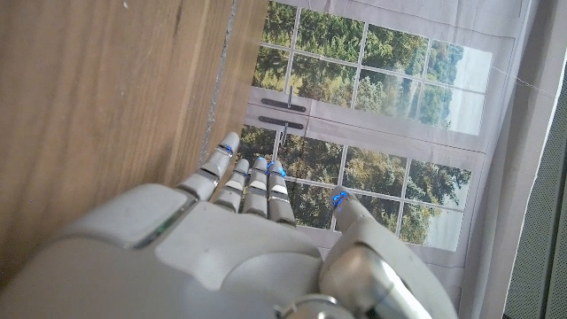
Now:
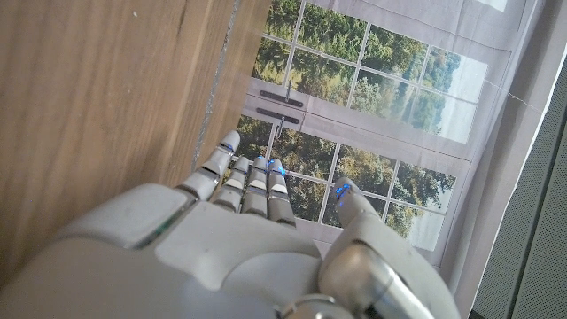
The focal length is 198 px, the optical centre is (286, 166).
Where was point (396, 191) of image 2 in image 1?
[410, 191]
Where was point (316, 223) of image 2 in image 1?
[329, 231]
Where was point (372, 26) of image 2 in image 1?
[370, 25]
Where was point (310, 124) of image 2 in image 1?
[315, 128]
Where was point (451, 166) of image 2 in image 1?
[465, 159]
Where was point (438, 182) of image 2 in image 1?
[453, 177]
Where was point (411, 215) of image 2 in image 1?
[428, 215]
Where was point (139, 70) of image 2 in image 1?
[133, 70]
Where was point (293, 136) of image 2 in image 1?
[298, 141]
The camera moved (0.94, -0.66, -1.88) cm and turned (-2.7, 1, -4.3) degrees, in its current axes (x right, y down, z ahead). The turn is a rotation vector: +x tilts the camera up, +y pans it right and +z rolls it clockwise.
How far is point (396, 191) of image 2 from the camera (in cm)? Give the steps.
In image 1: (410, 191)
Lens distortion: small
Corrected for the turn = (410, 191) rotated by (2.7, -1, 4.3) degrees = (403, 190)
Shift in x = 403 - 396 = 7 px, too small to triangulate
Estimated depth ~ 61.1 cm
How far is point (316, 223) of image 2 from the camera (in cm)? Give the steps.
In image 1: (329, 231)
Lens distortion: small
Corrected for the turn = (329, 231) rotated by (2.7, -1, 4.3) degrees = (320, 223)
Shift in x = 320 - 316 = 4 px, too small to triangulate
Estimated depth ~ 59.2 cm
